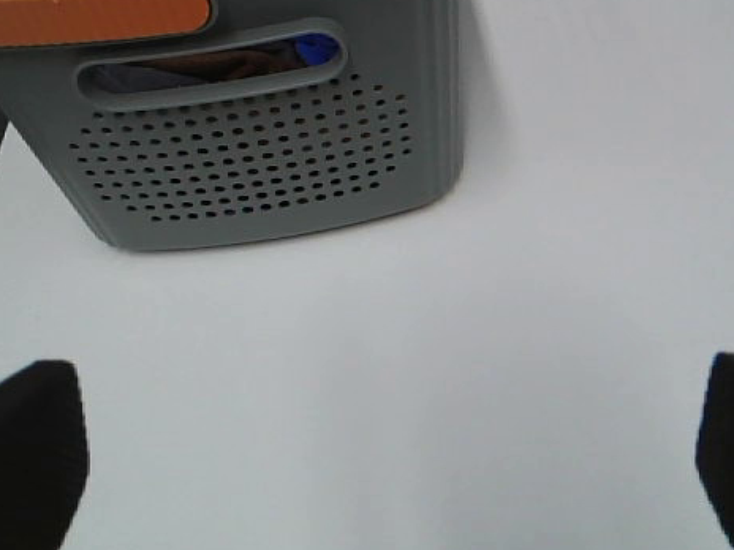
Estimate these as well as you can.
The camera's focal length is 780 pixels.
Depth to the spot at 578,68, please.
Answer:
I'd estimate 52.0 centimeters.
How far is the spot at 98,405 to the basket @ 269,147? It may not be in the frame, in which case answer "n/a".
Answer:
Straight line: 16.0 centimeters.
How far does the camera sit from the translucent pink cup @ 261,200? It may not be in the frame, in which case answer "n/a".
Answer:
n/a
